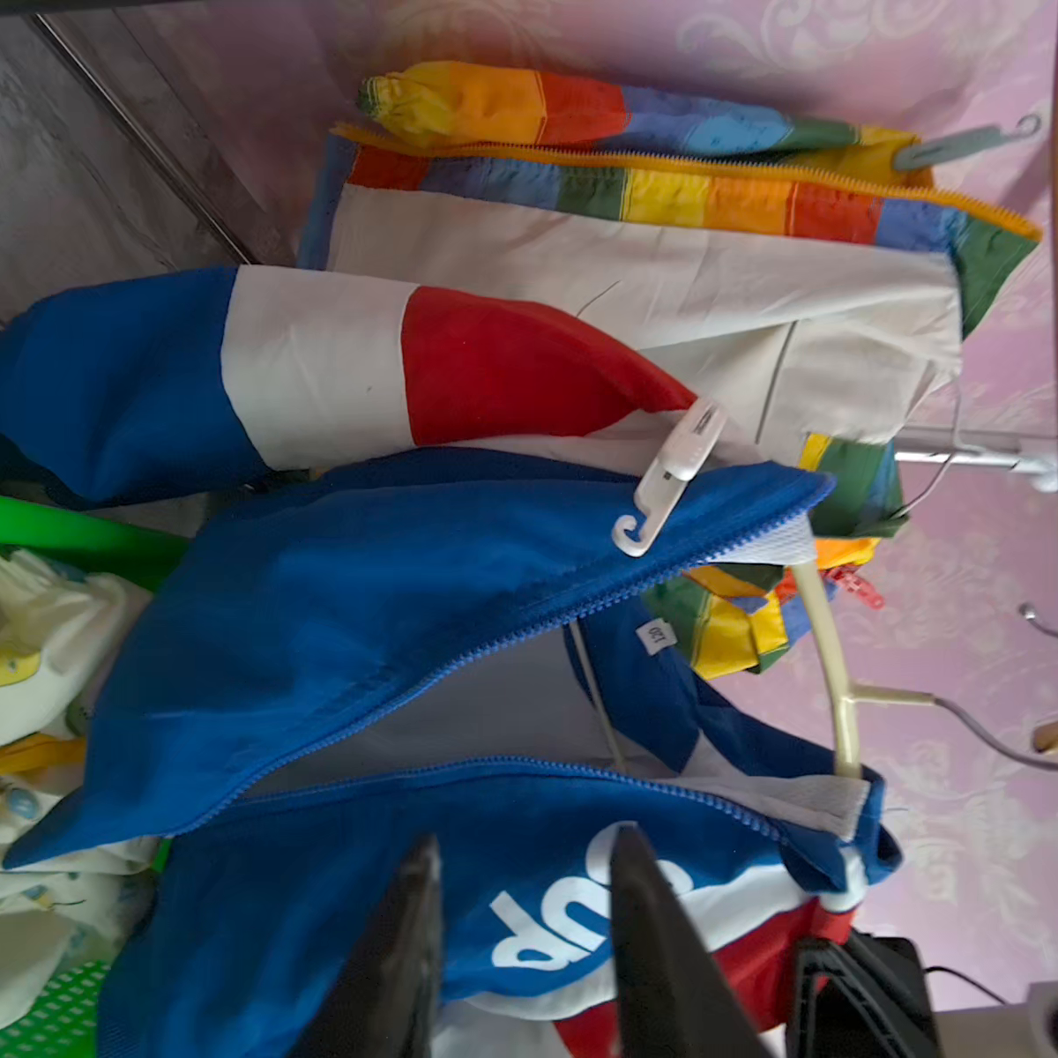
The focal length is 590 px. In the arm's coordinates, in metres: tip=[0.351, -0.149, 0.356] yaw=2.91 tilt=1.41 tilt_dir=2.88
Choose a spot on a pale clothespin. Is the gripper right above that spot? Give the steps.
Pale clothespin: at (674, 473)
Spot straight below the gripper: left of the image
Error right in the image ≈ 0.132 m
Error up in the image ≈ 0.006 m
Image right, in the arm's axes = (cos(yaw), sin(yaw)) = (cos(2.91), sin(2.91)) = (-0.973, 0.230)
Image up, in the arm's axes = (-sin(yaw), cos(yaw)) = (-0.230, -0.973)
Move = error right * image right + error up * image up = 0.132 * (-0.973, 0.230) + 0.006 * (-0.230, -0.973) = (-0.130, 0.025) m
Target = tip + move = (0.351, -0.149) + (-0.130, 0.025) = (0.221, -0.124) m
Distance to move = sqrt((-0.130)^2 + 0.025^2) = 0.132 m
Lined up (within 0.02 m)? 0.132 >= 0.02, so no
